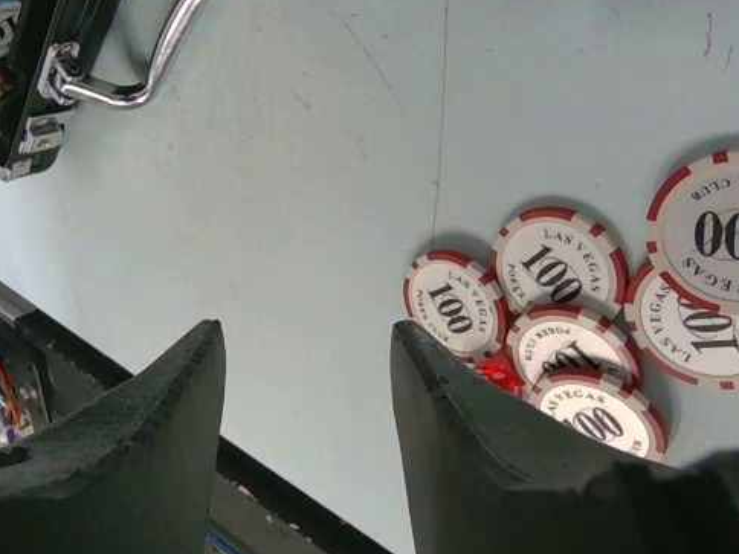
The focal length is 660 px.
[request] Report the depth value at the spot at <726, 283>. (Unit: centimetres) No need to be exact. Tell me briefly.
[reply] The spot at <726, 283> sits 17 centimetres from the camera.
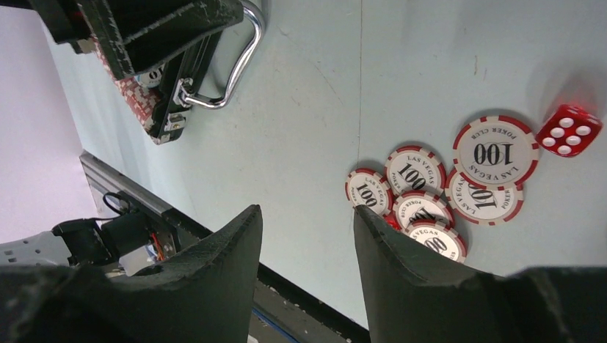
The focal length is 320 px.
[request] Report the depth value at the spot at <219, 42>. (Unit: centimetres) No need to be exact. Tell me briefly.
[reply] The spot at <219, 42> sits 28 centimetres from the camera.
